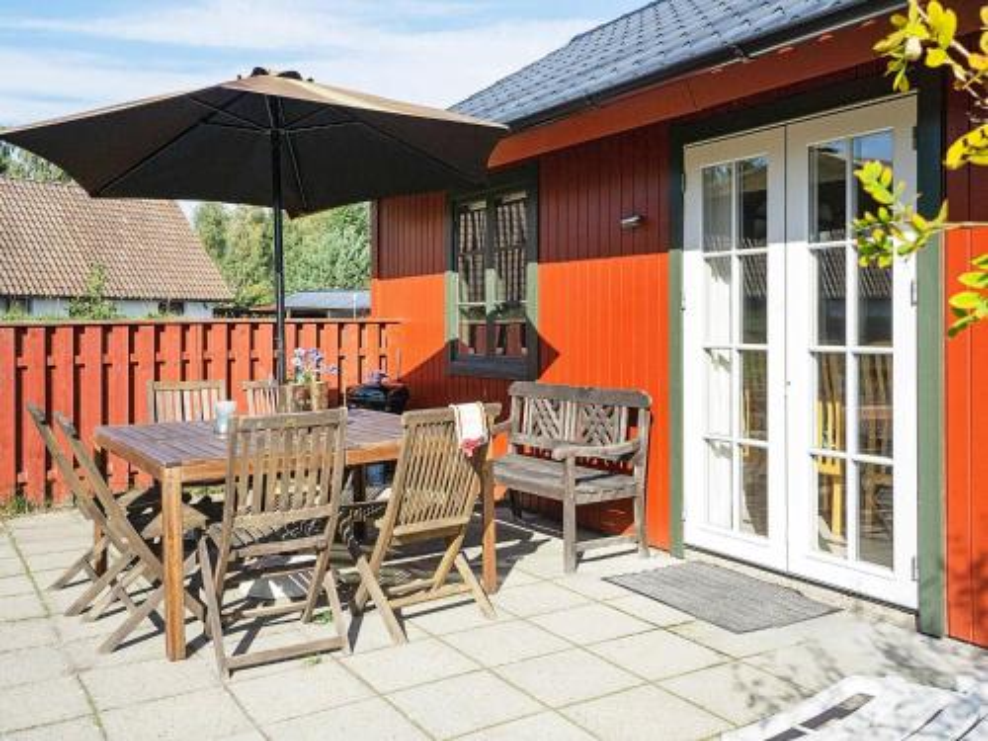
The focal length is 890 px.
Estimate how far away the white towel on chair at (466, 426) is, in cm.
397.7
